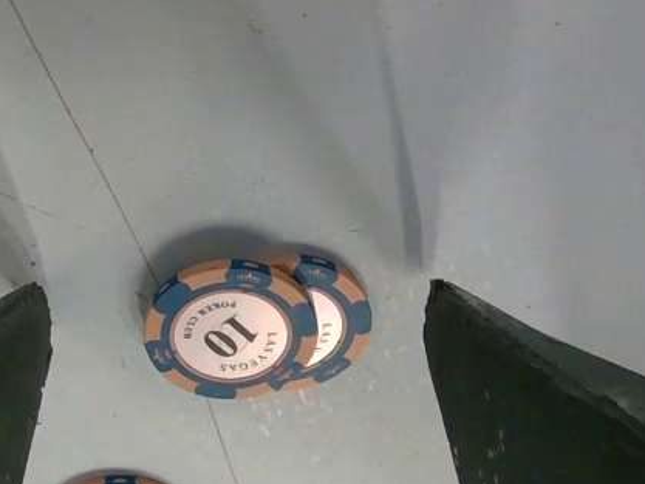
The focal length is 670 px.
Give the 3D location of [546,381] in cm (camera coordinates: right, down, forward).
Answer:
(3.0, 1.9, 9.6)

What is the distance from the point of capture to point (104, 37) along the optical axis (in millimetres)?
116

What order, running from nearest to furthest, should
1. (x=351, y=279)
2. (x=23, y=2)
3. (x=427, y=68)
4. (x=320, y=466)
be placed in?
(x=23, y=2), (x=427, y=68), (x=351, y=279), (x=320, y=466)

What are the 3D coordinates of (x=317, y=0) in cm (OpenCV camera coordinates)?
(-0.1, -4.4, 12.0)

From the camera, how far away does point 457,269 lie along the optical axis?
15.9 centimetres

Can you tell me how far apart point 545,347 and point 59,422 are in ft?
0.400

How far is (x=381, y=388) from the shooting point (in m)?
0.178

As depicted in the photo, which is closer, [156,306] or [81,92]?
[81,92]

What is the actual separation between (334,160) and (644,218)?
0.243 feet

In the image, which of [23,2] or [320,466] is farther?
[320,466]

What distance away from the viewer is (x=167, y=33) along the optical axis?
0.118 meters

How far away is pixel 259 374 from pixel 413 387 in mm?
43

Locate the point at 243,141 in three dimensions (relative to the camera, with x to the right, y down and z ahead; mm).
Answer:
(-16, -20, 133)

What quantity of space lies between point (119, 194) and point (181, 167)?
0.014 metres

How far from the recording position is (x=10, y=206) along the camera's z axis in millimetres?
131

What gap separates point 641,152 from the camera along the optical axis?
0.492 feet

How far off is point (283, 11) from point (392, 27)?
0.021m

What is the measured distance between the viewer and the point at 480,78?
13.4 cm

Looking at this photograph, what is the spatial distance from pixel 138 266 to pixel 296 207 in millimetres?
37

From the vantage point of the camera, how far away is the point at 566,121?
0.468 feet

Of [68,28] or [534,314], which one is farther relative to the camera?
[534,314]

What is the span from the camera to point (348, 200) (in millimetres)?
144

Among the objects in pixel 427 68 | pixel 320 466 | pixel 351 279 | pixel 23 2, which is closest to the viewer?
pixel 23 2
